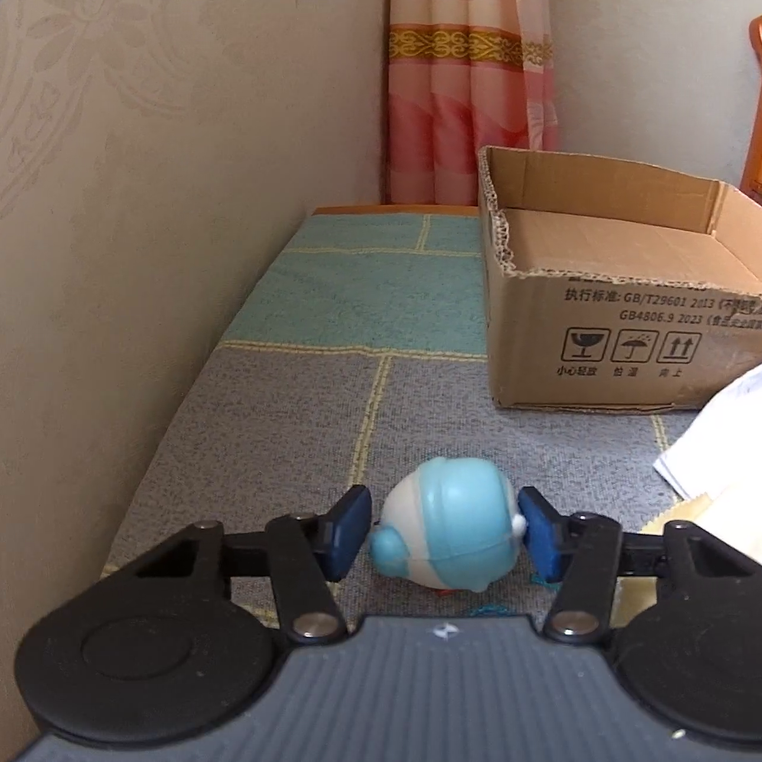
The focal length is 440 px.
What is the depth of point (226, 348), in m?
0.250
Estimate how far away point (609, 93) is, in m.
0.897
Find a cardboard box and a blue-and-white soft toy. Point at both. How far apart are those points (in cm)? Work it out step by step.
Cardboard box: pixel (638, 286), depth ≈ 16.2 cm
Blue-and-white soft toy: pixel (451, 528), depth ≈ 12.1 cm
Difference across the image ≈ 11.1 cm
Depth difference = 16.2 - 12.1 = 4.1 cm
Total distance = sqrt(difference across the image^2 + depth difference^2) = sqrt(11.1^2 + 4.1^2) = 11.8 cm
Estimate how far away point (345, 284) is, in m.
0.300
